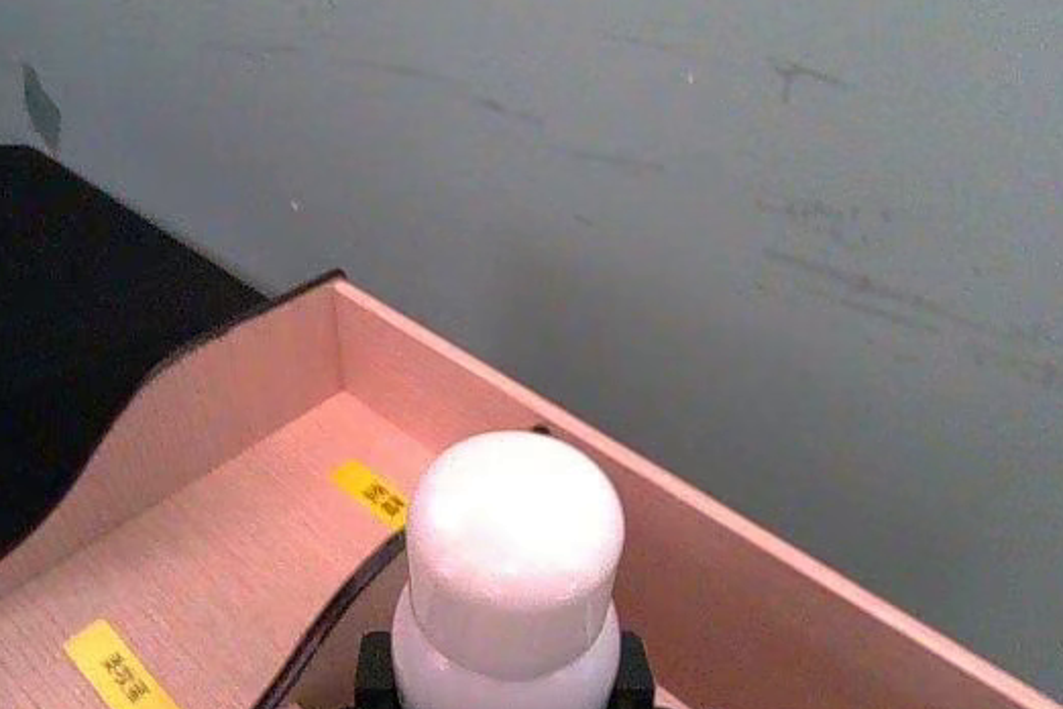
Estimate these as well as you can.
Q: Could you tell me the width of the white cap seen at 516,516? Measure in centimetres. Round it.
A: 3 centimetres
